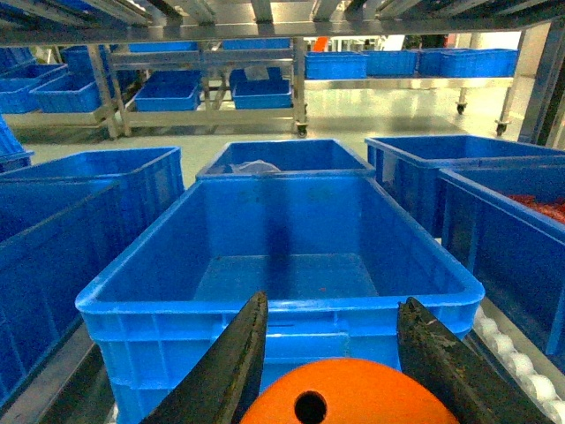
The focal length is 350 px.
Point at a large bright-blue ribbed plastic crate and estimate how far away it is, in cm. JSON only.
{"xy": [336, 253], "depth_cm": 71.5}
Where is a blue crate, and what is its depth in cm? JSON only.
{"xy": [407, 162], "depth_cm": 79.2}
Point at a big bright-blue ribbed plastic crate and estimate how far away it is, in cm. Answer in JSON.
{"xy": [481, 242], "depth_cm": 58.1}
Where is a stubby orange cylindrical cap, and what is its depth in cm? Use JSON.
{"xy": [348, 390], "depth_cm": 6.4}
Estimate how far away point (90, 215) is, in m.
0.59
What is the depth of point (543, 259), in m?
0.44
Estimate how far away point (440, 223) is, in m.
0.74
